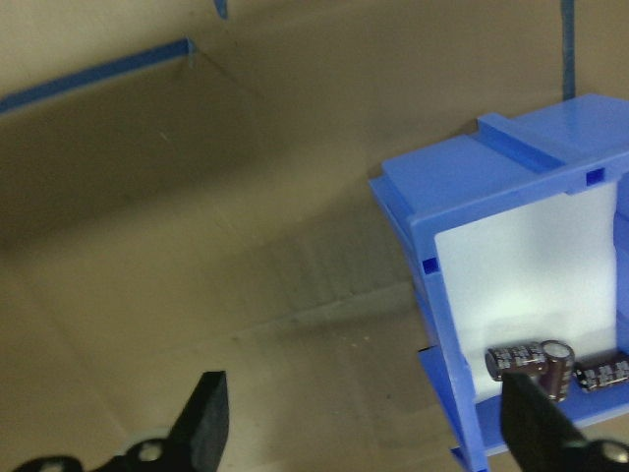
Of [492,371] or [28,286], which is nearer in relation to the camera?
[28,286]

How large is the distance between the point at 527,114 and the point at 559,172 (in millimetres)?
149

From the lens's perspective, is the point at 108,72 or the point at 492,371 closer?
the point at 108,72

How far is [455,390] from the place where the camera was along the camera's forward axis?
29.8cm

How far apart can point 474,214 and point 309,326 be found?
0.233m

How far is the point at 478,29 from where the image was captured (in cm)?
33.4

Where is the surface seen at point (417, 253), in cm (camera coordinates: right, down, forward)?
(5.5, 0.9, 25.4)

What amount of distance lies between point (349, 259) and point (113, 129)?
218 millimetres

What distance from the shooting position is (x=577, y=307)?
440 mm

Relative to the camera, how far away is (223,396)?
0.139 m

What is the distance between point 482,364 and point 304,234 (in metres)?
0.230

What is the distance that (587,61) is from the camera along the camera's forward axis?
35.2cm

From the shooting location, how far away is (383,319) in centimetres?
43.9

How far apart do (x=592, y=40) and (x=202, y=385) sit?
1.233ft

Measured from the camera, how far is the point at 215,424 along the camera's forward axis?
12.8 centimetres

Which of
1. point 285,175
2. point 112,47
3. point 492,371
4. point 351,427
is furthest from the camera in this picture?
point 351,427

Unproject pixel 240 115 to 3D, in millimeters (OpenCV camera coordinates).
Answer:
(-59, -92, 345)

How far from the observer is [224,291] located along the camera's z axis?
1.344ft

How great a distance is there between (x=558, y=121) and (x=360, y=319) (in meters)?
0.237

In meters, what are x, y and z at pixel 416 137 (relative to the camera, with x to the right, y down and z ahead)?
(0.078, -0.080, 0.365)

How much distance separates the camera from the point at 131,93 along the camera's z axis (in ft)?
1.084

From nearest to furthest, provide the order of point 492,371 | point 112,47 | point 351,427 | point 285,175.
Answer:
point 112,47, point 285,175, point 492,371, point 351,427

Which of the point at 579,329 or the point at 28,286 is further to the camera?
the point at 579,329
